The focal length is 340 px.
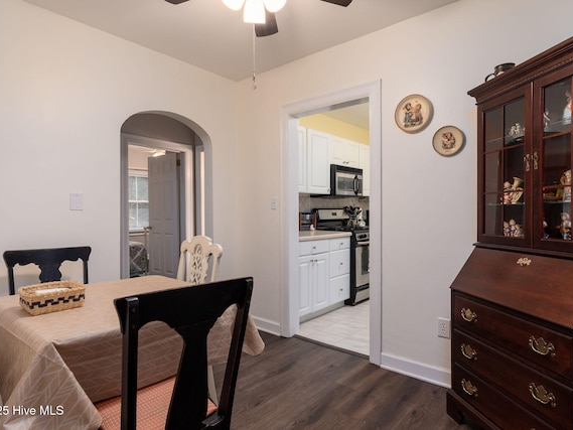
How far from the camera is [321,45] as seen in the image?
9.23 feet

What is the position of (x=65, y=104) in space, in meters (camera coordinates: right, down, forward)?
(-1.56, -0.78, 2.42)

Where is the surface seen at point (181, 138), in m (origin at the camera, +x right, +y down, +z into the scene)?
(-1.29, -0.94, 4.16)

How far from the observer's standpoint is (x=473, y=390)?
1.68m

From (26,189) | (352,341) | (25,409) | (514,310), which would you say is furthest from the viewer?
(352,341)

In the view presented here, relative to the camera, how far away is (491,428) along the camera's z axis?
1537mm

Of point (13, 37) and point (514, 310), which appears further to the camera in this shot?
point (13, 37)

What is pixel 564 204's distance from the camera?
1.47 metres

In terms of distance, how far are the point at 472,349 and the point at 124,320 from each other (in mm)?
1657

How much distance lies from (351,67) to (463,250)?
166 cm

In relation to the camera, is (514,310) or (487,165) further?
(487,165)

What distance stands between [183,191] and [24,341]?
3.29 metres

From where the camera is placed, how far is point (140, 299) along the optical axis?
2.68 ft

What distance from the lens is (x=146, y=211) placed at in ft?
25.4

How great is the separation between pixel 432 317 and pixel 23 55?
3246 millimetres

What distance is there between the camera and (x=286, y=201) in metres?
3.21

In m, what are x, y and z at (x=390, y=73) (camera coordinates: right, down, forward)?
(0.78, -1.07, 2.51)

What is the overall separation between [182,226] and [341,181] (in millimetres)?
2231

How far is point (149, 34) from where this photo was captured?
265cm

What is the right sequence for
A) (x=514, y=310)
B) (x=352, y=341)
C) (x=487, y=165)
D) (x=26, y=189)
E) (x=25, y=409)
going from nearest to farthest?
(x=25, y=409) → (x=514, y=310) → (x=487, y=165) → (x=26, y=189) → (x=352, y=341)

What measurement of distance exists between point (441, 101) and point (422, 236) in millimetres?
938

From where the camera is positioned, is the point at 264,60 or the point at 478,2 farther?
the point at 264,60

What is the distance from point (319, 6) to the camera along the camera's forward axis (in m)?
2.24
